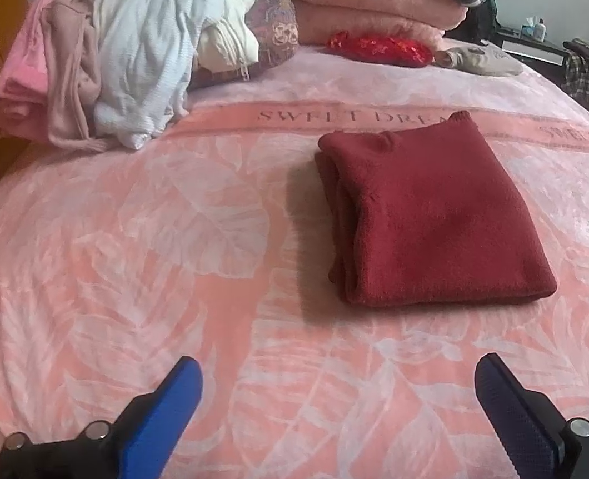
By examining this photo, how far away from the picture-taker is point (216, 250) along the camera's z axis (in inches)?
15.23

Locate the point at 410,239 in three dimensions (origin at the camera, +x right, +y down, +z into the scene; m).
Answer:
(0.109, -0.001, 0.310)

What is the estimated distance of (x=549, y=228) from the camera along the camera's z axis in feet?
1.186

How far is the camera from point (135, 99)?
579mm

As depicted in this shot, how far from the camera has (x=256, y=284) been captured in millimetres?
350

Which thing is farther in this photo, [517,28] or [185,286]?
[517,28]

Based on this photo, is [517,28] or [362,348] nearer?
[362,348]

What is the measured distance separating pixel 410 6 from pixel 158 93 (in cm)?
76.9

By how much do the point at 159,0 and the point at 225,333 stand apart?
2.251 ft

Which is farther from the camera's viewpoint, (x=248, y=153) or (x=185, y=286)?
(x=248, y=153)

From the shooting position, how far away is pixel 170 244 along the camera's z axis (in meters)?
0.401

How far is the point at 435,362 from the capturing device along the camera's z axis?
0.892 ft

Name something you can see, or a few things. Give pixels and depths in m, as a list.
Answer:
- pink leaf-pattern bedspread [115, 259]: 0.392 m
- dark red sweater [433, 214]: 0.325 m

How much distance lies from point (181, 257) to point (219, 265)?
0.052 m

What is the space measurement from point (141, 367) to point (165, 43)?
1.886 feet

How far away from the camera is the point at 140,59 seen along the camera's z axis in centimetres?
56.0

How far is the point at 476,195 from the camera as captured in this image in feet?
1.100

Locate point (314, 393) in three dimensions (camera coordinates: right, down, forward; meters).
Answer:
(0.015, 0.127, 0.264)
